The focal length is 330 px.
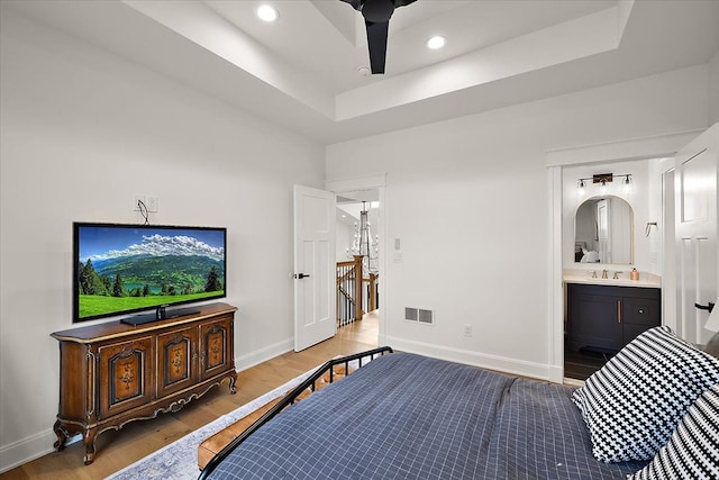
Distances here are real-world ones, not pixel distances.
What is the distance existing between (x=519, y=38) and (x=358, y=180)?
2.22 m

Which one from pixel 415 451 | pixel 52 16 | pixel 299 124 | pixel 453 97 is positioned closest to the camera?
pixel 415 451

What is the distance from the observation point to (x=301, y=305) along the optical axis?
3883 millimetres

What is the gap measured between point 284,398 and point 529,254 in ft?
8.83

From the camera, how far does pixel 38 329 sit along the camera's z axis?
6.77 feet

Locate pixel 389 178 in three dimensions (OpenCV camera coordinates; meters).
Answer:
(0.37, -0.76, 4.04)

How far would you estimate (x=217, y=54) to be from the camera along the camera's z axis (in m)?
2.41

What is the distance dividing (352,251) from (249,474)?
542cm

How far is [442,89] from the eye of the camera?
301 cm

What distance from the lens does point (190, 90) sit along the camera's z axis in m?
2.93

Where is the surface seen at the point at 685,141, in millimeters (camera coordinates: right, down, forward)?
(2585, -783, 2611)

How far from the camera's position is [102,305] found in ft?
7.38

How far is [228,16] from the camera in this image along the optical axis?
2.40 meters

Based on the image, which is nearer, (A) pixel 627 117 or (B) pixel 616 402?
(B) pixel 616 402

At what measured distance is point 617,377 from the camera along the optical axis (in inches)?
47.7

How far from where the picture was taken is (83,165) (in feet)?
7.47

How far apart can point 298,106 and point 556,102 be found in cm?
246

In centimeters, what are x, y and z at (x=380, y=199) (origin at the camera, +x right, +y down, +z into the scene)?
(26, -50, 411)

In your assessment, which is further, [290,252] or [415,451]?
[290,252]

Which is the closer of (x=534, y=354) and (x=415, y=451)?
(x=415, y=451)

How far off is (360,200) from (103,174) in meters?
4.01

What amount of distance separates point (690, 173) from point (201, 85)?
376cm

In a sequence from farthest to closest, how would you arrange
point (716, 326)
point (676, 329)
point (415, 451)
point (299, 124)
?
1. point (299, 124)
2. point (676, 329)
3. point (716, 326)
4. point (415, 451)
